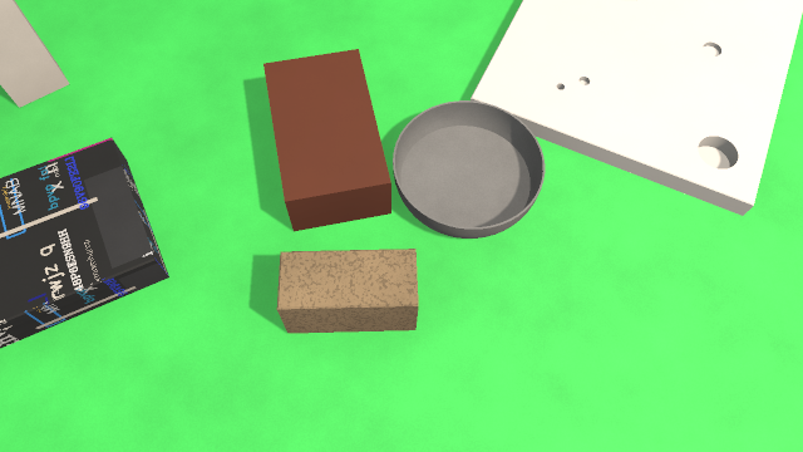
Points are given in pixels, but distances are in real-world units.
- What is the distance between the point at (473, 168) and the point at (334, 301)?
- 116 millimeters
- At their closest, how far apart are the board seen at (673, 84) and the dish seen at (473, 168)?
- 5 millimeters
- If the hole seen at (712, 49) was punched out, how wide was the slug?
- 11 millimeters
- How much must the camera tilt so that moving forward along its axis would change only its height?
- 27 degrees
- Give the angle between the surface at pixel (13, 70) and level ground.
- 90 degrees
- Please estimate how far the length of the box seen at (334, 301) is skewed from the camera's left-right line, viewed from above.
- 2 degrees
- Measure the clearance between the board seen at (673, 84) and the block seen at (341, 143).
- 57 millimeters
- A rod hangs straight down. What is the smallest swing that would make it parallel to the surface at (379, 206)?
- 0 degrees
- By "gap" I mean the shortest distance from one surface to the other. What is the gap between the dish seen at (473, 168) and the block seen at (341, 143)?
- 4 millimeters
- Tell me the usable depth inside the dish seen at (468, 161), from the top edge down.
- 17 millimeters
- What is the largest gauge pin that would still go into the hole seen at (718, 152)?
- 21 millimeters
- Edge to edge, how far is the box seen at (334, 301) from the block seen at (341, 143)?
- 27 millimeters
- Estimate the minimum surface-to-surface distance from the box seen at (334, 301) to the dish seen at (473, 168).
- 24 millimeters
